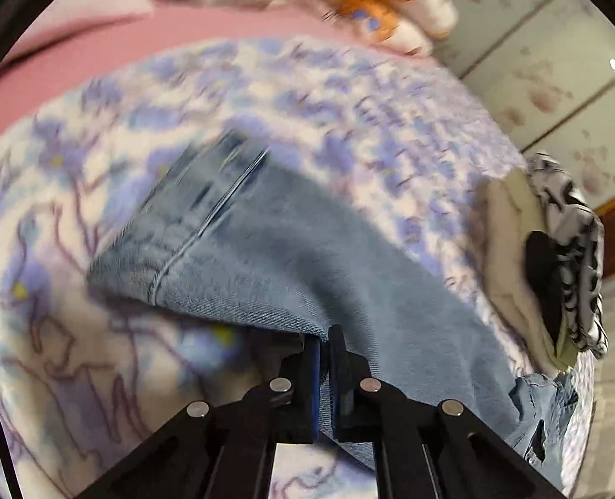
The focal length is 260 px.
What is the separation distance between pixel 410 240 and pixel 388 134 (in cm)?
15.5

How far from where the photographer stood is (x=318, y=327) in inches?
4.68

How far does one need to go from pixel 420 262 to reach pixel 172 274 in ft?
0.667

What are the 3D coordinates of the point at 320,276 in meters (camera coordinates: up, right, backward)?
(-0.015, 0.007, -0.145)

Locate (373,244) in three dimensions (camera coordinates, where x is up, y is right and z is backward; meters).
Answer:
(0.004, 0.049, -0.193)

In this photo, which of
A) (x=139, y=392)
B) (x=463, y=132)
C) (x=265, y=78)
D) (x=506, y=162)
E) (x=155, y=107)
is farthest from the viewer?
(x=506, y=162)

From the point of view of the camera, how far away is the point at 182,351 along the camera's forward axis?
11.4cm

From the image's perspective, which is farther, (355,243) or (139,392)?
(355,243)

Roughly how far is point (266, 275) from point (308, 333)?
37mm

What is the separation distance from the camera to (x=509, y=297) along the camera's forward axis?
0.859 ft

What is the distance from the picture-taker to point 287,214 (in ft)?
0.539

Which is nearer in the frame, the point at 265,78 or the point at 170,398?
the point at 170,398

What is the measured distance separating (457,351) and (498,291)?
0.147 meters

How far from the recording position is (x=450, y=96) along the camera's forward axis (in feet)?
2.220

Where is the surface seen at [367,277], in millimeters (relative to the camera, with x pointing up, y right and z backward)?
(-18, 40, -171)

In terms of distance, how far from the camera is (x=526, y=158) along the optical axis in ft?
4.466

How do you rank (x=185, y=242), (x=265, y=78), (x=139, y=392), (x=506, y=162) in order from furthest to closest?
1. (x=506, y=162)
2. (x=265, y=78)
3. (x=185, y=242)
4. (x=139, y=392)

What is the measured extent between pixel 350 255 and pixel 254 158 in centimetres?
9.5

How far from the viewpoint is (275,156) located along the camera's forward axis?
7.71 inches

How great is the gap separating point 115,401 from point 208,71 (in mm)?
283

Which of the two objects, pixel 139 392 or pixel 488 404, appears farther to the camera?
pixel 488 404

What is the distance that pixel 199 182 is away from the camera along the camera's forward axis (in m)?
0.152

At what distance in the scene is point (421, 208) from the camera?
266 millimetres
